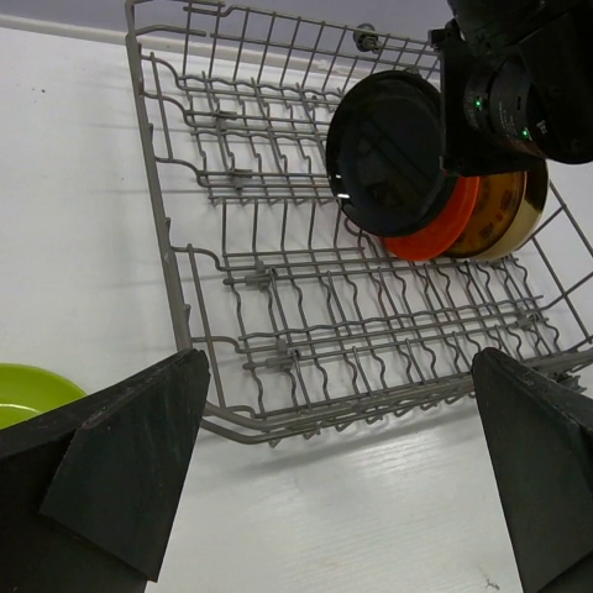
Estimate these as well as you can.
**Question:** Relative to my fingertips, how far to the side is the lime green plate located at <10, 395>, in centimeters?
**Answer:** 23.2cm left

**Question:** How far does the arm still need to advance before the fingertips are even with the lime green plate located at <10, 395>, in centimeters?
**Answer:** ~7.5cm

